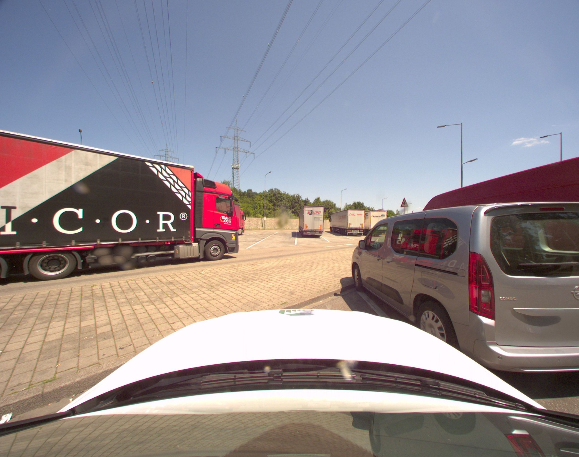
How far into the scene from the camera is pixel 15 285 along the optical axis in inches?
222

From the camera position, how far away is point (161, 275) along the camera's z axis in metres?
6.19

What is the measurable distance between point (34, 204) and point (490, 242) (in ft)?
32.3

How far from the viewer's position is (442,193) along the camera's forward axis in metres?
6.36

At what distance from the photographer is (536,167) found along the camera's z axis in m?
3.64

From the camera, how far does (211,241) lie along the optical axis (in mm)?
10182

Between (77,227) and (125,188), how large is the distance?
1.75 meters

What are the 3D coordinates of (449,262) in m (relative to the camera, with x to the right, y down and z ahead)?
(1.64, 0.36, 2.27)

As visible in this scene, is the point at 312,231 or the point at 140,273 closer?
the point at 140,273

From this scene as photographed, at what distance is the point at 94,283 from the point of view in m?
5.85

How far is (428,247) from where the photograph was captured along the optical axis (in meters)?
2.88

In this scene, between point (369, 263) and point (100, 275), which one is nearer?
point (369, 263)

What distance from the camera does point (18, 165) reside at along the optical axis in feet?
18.9

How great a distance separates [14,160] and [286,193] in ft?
177

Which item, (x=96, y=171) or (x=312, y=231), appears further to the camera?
(x=312, y=231)

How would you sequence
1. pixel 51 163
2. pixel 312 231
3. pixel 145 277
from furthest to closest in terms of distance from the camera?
pixel 312 231, pixel 51 163, pixel 145 277

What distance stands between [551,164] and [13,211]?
11.7 m

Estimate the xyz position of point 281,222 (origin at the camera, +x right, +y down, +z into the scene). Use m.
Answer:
(-2.96, -1.13, 52.66)

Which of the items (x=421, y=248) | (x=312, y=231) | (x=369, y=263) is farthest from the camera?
(x=312, y=231)

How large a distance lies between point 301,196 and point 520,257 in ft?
202

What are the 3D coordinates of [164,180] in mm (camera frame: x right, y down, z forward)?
(-4925, -1770, 8303)

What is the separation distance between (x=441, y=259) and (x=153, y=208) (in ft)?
29.1

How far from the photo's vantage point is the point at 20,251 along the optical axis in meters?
5.81
